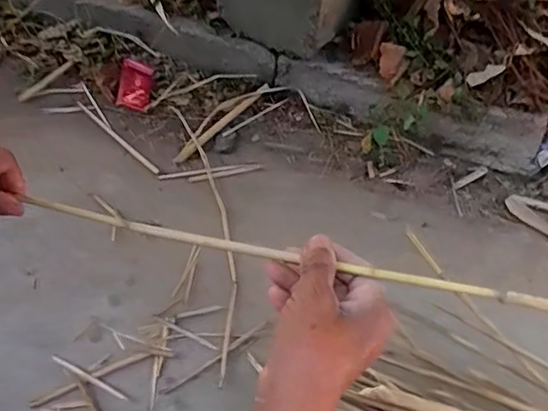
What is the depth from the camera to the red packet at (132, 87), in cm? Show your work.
Edge pixels: (139, 62), (132, 109)
Actual size across the line of sight ~ 9.0 cm
Size in pixels = sqrt((139 - 132)**2 + (109 - 62)**2) = 48 px
Focal length ~ 600 px
Depth = focal length * actual size / size in pixels = 600 * 9.0 / 48 = 112.5 cm
